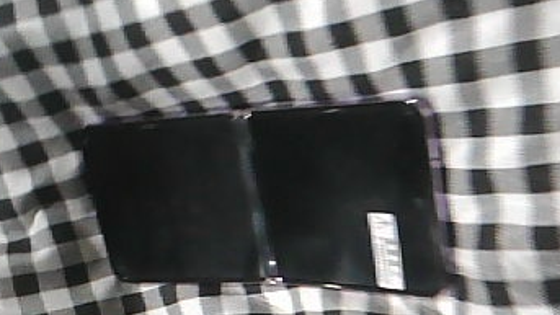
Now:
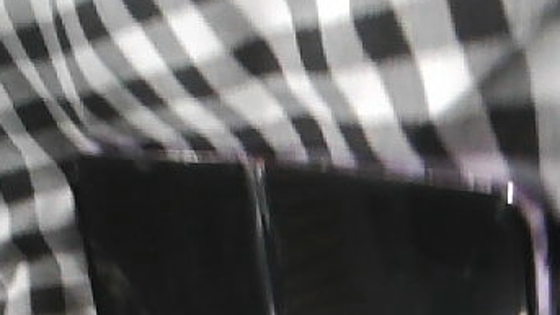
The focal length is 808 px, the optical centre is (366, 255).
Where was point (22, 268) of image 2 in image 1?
[40, 213]
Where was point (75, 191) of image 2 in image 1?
[84, 152]
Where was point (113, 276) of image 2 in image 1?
[125, 207]
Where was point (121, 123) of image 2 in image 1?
[136, 99]
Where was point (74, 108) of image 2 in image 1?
[96, 93]
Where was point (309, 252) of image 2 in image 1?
[288, 157]
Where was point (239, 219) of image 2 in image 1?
[233, 148]
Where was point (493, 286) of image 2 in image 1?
[406, 150]
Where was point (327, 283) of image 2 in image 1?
[301, 173]
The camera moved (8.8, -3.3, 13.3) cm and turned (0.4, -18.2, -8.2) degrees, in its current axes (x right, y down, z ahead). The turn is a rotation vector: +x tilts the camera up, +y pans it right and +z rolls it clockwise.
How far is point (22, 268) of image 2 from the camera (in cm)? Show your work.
Same point in image 1: (40, 213)
Lens distortion: small
With the camera's turn undone = (40, 213) rotated by (-0.4, 18.2, 8.2) degrees = (320, 196)
Disparity in x = 320 - 22 = 298 px
Pixels from centre = 320 - 366 = -46 px
Depth = (focal length * move right - pixels from centre * move ahead) / disparity = (808 * 8.8 - (-46) * 13.3) / 298 = (7110.4 - (-611.8)) / 298 = 7722.2 / 298 = 25.9 cm
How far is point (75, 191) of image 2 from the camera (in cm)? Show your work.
Same point in image 1: (84, 152)
Lens distortion: small
With the camera's turn undone = (84, 152) rotated by (-0.4, 18.2, 8.2) degrees = (367, 144)
Disparity in x = 367 - 75 = 292 px
Pixels from centre = 367 - 366 = 1 px
Depth = (focal length * move right - pixels from centre * move ahead) / disparity = (808 * 8.8 - 1 * 13.3) / 292 = (7110.4 - 13.3) / 292 = 7097.1 / 292 = 24.3 cm
